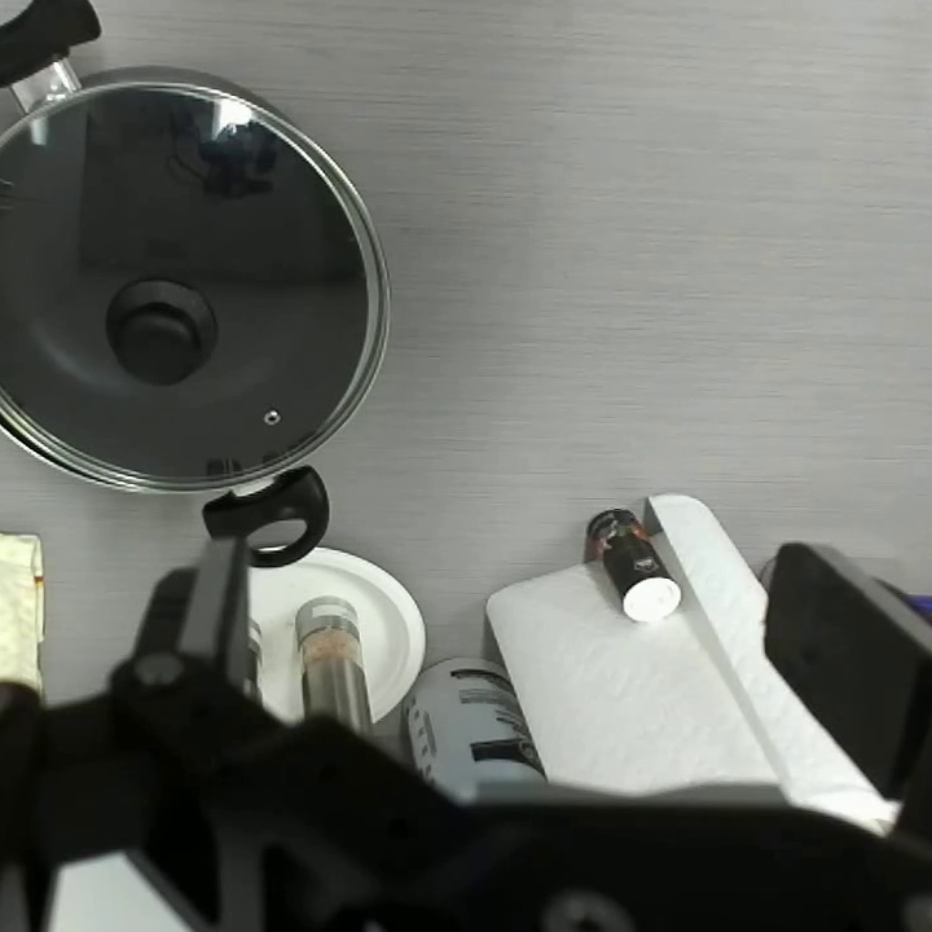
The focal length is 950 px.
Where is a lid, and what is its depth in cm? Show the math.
Location: (53, 376)
Endpoints: (7, 133), (317, 443)
Span in the image = √((317 − 7)² + (443 − 133)²) = 438 px
Actual span ≈ 24.1 cm
Distance from the camera = focal length × actual span / span in the image = 950 × 24.1 / 438 = 52.3 cm
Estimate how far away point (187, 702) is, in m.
0.110
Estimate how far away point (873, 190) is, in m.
0.638
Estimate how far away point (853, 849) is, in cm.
9.0
